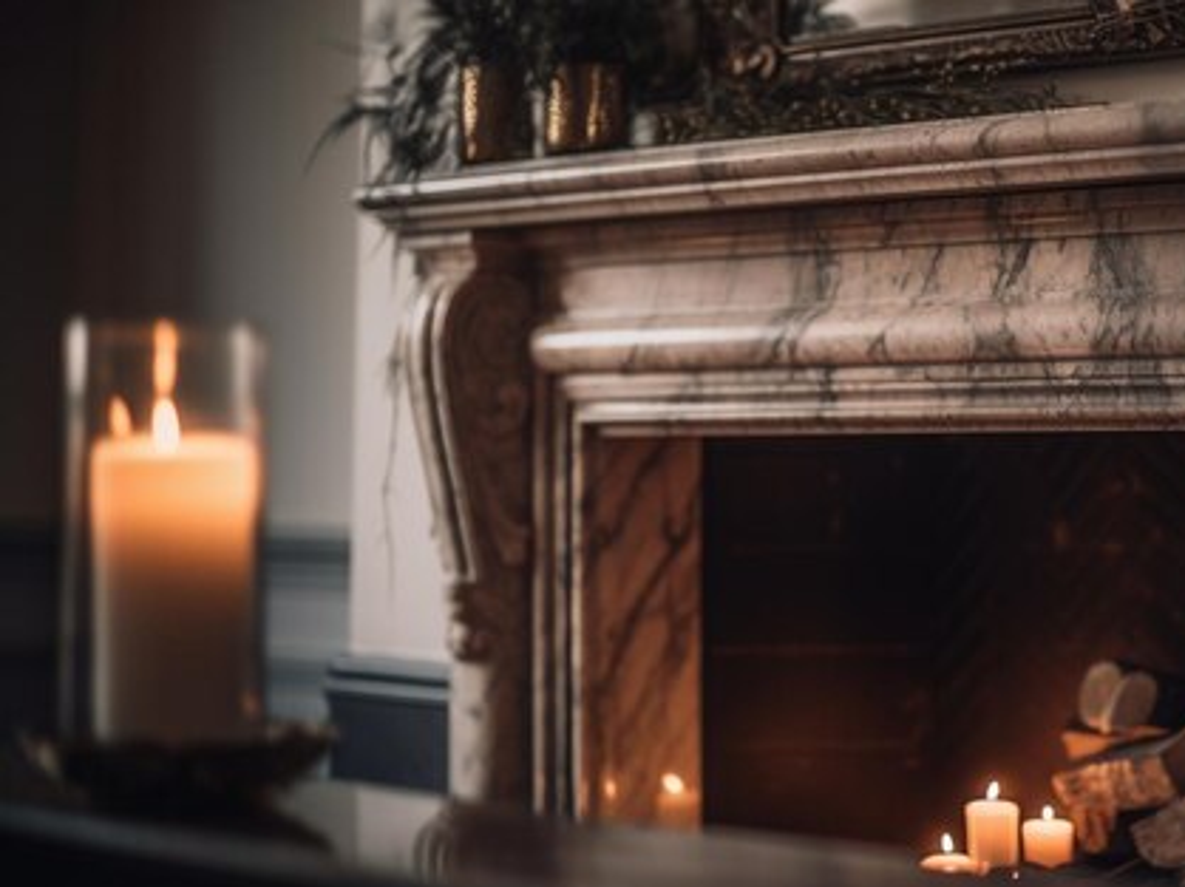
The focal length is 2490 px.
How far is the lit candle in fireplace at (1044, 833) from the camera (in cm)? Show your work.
Opposite edges: (1049, 804), (1049, 869)
True size ~ 9.1 cm
Size in the image = 869 - 804 = 65 px
Distance = focal length * true size / size in the image = 2490 * 9.1 / 65 = 348.6 cm
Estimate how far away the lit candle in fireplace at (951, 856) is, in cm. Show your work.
Opposite edges: (919, 864), (982, 864)
True size ~ 8.7 cm
Size in the image = 982 - 919 = 63 px
Distance = focal length * true size / size in the image = 2490 * 8.7 / 63 = 343.9 cm
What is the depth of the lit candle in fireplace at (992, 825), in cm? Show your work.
Opposite edges: (994, 779), (994, 870)
True size ~ 12.7 cm
Size in the image = 870 - 779 = 91 px
Distance = focal length * true size / size in the image = 2490 * 12.7 / 91 = 347.5 cm
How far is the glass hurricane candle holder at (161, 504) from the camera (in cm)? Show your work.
Opposite edges: (161, 319), (161, 739)
True size ~ 20.2 cm
Size in the image = 739 - 319 = 420 px
Distance = focal length * true size / size in the image = 2490 * 20.2 / 420 = 119.8 cm
